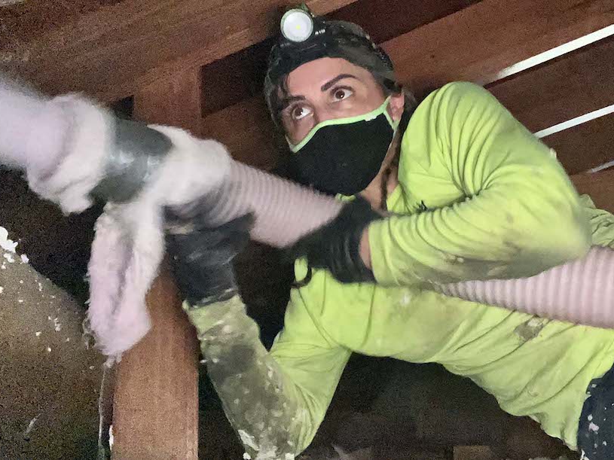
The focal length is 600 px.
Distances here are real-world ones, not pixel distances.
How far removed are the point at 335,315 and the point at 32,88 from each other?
644 millimetres

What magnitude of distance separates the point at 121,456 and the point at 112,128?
18.1 inches

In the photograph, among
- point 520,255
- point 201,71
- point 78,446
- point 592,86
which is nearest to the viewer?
point 520,255

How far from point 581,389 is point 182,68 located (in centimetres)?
89

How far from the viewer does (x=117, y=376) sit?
870 mm

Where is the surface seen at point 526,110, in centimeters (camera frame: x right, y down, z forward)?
(60, -33, 164)

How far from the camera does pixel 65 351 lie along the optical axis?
1062 millimetres

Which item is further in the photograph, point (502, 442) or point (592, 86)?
point (592, 86)

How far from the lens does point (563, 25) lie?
127 cm

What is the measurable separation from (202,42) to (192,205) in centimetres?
53

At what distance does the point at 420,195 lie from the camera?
39.1 inches

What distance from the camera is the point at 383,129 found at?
0.99m

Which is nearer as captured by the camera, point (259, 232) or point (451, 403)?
point (259, 232)

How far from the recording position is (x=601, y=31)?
138cm

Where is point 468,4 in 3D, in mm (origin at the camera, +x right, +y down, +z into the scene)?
(375, -523, 1383)

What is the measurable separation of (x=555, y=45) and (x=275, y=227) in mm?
859

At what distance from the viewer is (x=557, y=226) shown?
2.39ft

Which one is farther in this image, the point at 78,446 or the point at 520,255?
the point at 78,446

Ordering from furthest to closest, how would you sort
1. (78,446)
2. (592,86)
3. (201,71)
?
(592,86), (201,71), (78,446)

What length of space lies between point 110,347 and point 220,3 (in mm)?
640

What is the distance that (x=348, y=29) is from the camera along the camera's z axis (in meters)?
1.07

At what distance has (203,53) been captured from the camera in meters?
1.11

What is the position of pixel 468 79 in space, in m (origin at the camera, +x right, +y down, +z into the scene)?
(0.36, -0.34, 1.33)
